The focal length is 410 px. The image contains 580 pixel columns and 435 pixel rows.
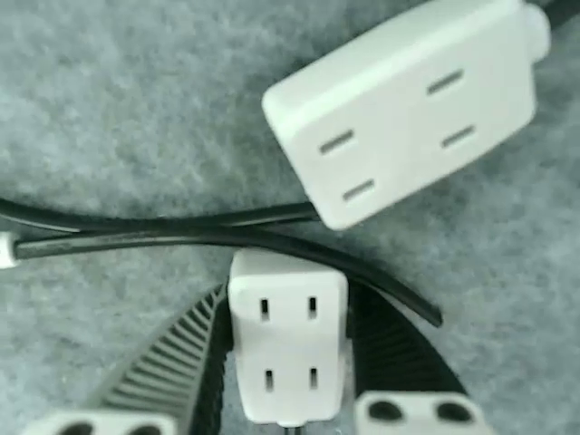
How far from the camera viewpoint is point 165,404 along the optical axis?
0.249 ft

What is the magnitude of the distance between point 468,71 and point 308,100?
0.094 feet

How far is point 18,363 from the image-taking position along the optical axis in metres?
0.15

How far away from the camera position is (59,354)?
0.14m

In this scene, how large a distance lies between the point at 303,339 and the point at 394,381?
0.03 metres

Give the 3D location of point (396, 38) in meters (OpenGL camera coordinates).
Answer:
(0.021, 0.032, -0.074)

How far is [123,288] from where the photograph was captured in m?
0.13

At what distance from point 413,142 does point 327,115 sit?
0.02m

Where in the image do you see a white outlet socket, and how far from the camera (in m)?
(288, 354), 0.113 m

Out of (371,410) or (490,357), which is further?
(490,357)

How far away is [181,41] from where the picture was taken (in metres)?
0.09

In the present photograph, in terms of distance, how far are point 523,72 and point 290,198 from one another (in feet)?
0.19

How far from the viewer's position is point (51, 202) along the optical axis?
11.7 centimetres

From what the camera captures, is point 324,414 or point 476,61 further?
point 324,414

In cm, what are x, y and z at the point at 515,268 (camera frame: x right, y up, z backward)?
(6.3, -1.5, -11.3)

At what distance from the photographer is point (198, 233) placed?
10.7cm

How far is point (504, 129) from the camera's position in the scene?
79 millimetres

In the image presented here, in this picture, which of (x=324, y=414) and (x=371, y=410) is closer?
(x=371, y=410)
